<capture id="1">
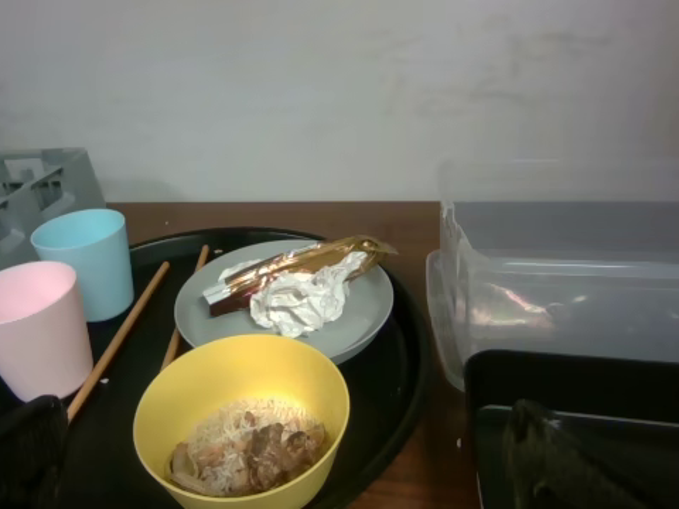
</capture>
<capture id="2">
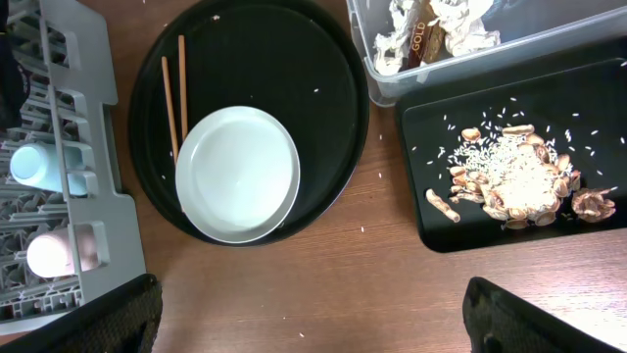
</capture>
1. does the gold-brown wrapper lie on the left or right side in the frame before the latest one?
left
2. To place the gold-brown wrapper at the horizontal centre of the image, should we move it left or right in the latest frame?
left
